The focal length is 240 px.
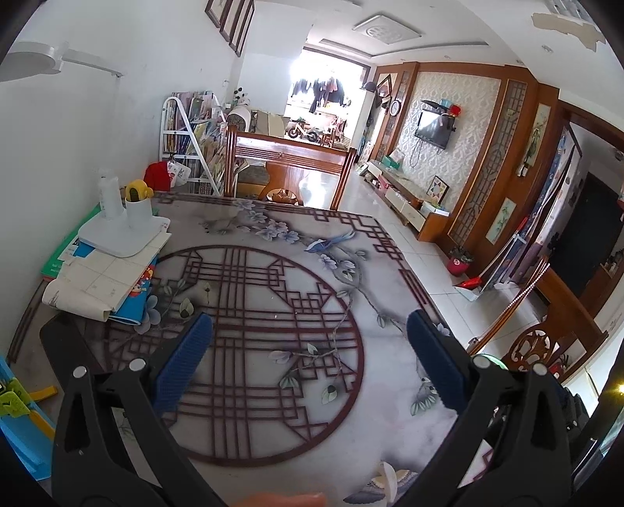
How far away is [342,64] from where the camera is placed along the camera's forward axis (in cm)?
418.5

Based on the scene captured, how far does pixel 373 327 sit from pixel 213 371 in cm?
29.0

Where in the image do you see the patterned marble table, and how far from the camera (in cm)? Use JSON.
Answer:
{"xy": [273, 296], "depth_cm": 42.6}

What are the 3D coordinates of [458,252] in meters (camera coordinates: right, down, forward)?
(1.508, 0.077, 2.112)

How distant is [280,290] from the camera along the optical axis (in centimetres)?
44.4

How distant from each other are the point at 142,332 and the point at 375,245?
1.979ft

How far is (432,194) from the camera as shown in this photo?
286.2 centimetres

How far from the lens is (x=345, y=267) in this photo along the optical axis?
0.553m

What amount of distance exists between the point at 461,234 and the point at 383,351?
251.8cm

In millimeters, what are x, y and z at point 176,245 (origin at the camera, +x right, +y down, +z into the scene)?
(-290, 2, 465)

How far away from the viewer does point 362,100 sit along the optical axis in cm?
440.1

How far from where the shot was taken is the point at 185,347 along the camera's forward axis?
0.081 meters

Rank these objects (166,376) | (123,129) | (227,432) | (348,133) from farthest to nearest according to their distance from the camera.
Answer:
(348,133) → (123,129) → (227,432) → (166,376)

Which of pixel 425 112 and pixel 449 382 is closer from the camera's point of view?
pixel 449 382

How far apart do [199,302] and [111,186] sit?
322mm

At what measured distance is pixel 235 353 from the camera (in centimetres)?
31.3

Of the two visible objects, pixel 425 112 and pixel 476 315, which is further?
pixel 425 112

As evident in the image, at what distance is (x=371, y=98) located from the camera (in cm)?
437.4
